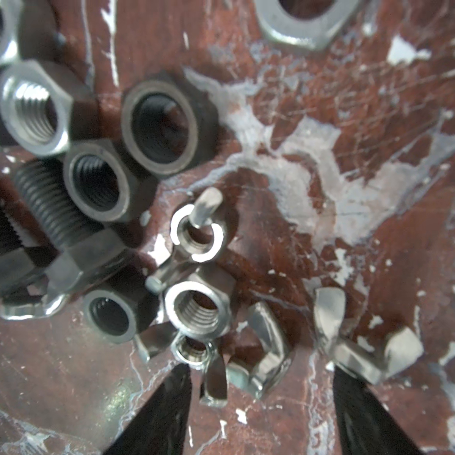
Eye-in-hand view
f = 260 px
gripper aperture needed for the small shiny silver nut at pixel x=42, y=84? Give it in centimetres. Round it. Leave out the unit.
3
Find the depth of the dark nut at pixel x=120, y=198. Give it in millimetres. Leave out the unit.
78
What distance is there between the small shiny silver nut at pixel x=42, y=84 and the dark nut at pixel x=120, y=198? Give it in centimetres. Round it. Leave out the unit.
4
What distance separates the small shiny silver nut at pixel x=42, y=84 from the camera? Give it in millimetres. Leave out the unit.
73
